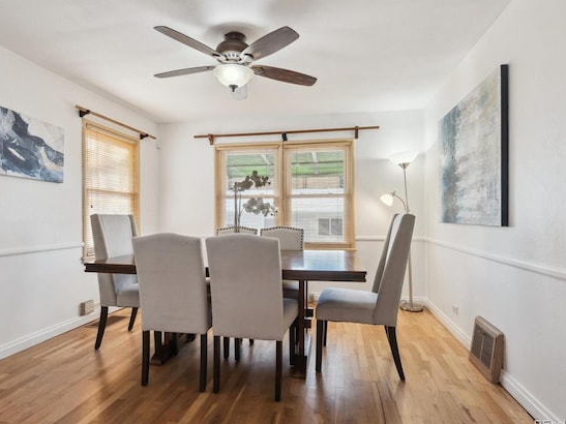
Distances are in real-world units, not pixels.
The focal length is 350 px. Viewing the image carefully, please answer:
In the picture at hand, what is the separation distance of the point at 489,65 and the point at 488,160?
2.25 feet

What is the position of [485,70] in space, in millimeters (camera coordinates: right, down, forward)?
(1466, -1024, 2571)

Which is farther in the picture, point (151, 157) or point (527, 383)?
point (151, 157)

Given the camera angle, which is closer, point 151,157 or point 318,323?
point 318,323

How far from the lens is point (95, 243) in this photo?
2.74 metres

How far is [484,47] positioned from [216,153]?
3313mm

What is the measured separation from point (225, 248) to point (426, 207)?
3118mm

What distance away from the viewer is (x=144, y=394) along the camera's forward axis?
2088 millimetres

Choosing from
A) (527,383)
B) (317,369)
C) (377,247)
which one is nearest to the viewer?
(527,383)

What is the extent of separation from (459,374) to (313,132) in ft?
10.4

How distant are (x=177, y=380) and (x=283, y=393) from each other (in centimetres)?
73

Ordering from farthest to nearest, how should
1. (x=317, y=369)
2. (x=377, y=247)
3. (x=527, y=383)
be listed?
(x=377, y=247), (x=317, y=369), (x=527, y=383)

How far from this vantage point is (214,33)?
247 centimetres

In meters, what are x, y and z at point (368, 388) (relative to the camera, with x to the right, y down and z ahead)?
(0.54, 1.12, 2.22)

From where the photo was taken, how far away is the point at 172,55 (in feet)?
9.12

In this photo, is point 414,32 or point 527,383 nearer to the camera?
point 527,383

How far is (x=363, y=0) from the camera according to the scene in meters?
2.13

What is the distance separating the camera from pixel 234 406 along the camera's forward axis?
1975 millimetres

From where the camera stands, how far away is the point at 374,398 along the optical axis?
209cm

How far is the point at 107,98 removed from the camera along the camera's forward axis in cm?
385

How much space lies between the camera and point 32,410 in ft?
6.29

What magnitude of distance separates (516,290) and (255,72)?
2.21 metres

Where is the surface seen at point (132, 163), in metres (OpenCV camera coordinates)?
(-1.96, -0.63, 4.43)
